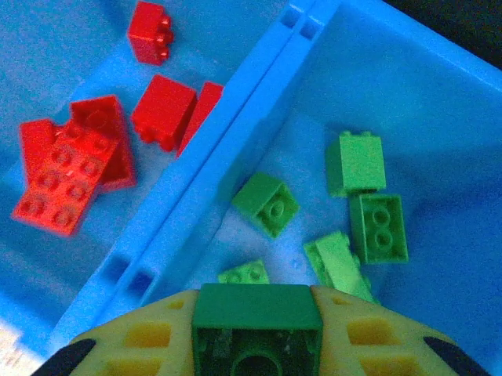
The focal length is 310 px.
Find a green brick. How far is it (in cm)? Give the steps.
Location: (377, 222)
Endpoints: (373, 194), (382, 262)
Span in pixels = sqrt((382 - 373)^2 + (262 - 194)^2) = 69 px
Physical span ≈ 4.8 cm
Distance from the camera = focal length * physical span / span in pixels = 310 * 4.8 / 69 = 21.6 cm
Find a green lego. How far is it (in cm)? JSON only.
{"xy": [263, 200], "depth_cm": 20.6}
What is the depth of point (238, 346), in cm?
7.5
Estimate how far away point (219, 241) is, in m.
0.225
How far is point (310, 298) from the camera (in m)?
0.081
